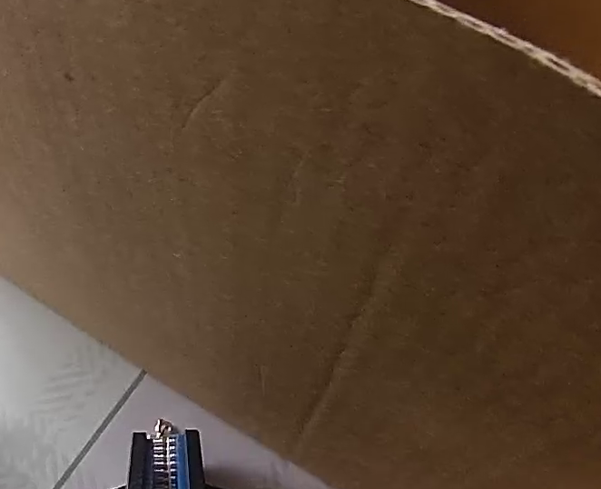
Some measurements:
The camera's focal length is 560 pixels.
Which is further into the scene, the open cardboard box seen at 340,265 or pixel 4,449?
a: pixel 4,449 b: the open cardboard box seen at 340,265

a

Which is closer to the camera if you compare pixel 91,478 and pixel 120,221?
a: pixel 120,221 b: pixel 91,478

a

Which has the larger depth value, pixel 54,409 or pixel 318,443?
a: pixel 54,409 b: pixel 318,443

a

